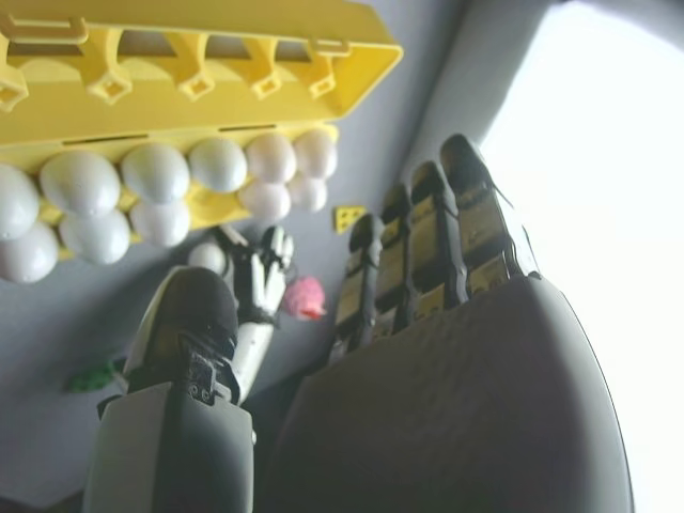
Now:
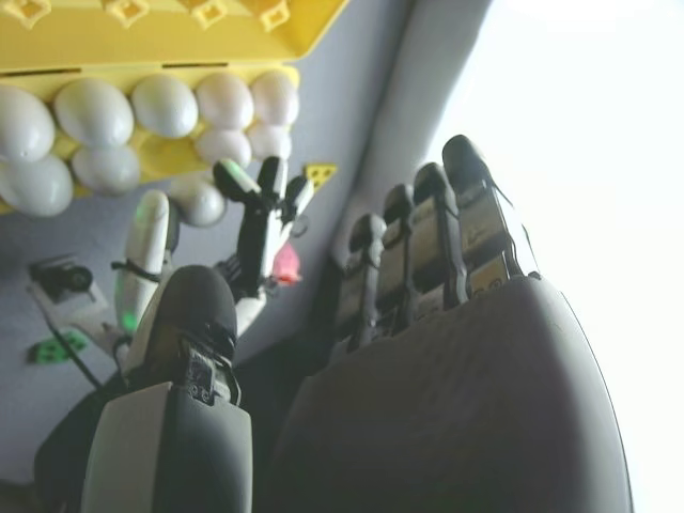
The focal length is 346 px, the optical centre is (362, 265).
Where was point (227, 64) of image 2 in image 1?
[275, 126]
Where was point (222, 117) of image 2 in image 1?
[267, 171]
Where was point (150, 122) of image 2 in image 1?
[203, 178]
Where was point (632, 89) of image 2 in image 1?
[660, 148]
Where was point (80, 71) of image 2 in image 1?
[147, 136]
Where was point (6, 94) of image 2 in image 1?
[82, 158]
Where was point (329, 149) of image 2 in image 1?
[359, 193]
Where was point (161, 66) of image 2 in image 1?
[217, 130]
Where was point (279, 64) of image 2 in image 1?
[321, 123]
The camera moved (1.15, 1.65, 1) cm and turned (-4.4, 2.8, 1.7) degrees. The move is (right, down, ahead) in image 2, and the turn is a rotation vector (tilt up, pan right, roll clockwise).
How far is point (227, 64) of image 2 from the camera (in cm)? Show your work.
Match in image 1: (275, 126)
Lens distortion: small
Corrected for the turn = (275, 126) rotated by (4.4, -2.8, -1.7) degrees = (249, 95)
Disparity in y = 95 - 64 = 31 px
Pixels from centre = 95 - 265 = -170 px
Depth = (focal length × move down - pixels from centre × move ahead) / disparity = (346 × 1.65 - (-170) × 1) / 31 = (570.9 - (-170)) / 31 = 740.9 / 31 = 23.9 cm
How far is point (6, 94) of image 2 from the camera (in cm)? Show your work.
Match in image 1: (82, 158)
Lens distortion: too large to triangulate
Depth ≈ 16.3 cm
